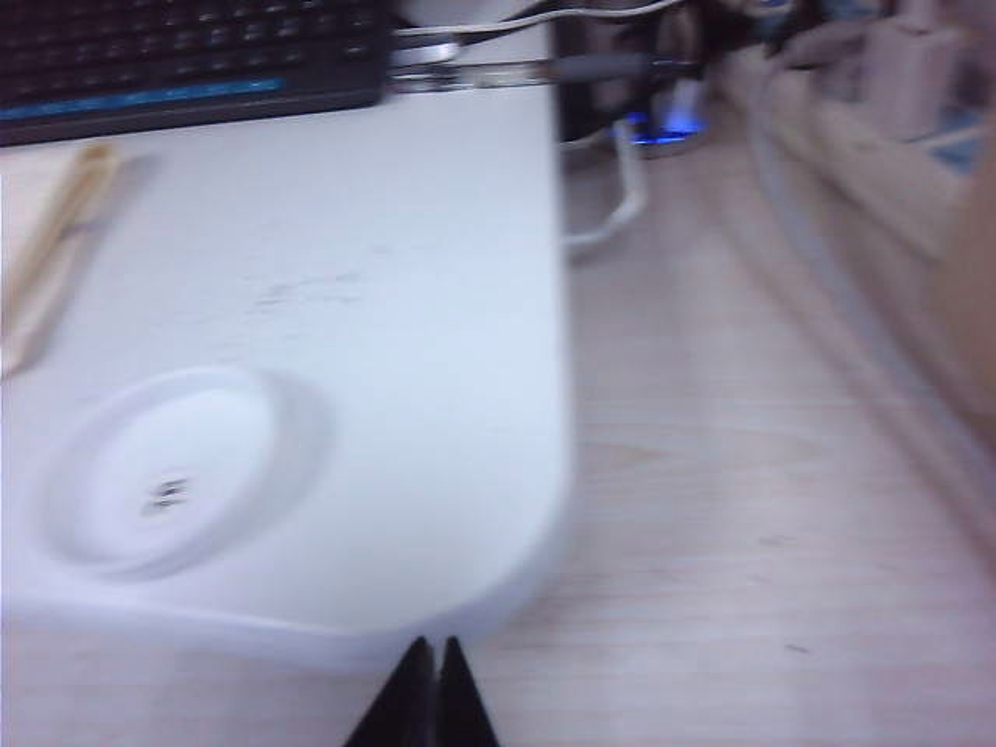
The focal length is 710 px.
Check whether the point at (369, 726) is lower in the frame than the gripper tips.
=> yes
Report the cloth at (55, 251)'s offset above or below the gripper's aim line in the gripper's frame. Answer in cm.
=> down by 2.4 cm
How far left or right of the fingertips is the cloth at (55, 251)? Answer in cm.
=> left by 17.2 cm
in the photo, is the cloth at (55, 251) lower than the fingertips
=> no
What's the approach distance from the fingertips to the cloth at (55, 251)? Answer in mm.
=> 197 mm
